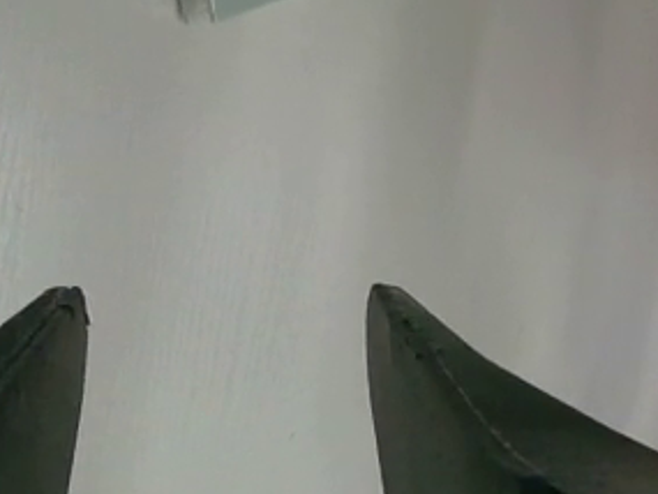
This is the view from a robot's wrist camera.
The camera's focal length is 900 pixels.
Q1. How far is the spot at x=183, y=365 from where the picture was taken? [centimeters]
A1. 34.6 cm

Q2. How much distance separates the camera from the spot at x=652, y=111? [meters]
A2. 0.586 m

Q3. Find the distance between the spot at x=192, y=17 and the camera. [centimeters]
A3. 31.2 cm

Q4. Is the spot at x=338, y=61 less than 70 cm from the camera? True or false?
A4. true

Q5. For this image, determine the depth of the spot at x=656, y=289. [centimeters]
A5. 64.5 cm

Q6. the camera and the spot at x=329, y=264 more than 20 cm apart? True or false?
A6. true

